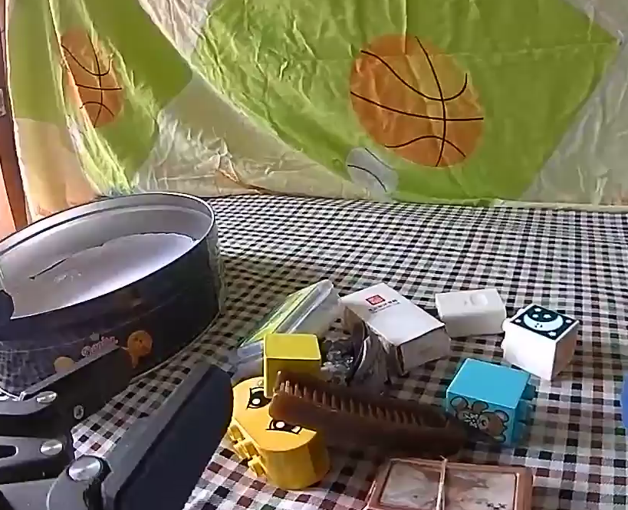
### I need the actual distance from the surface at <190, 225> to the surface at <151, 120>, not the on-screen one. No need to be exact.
Around 26 centimeters.

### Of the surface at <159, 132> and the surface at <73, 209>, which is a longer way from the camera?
The surface at <159, 132>.

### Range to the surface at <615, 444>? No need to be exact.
Around 20 centimeters.

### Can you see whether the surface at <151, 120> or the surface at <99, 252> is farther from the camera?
The surface at <151, 120>.

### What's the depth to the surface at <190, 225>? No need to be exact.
Around 49 centimeters.

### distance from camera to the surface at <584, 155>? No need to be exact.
Around 46 centimeters.

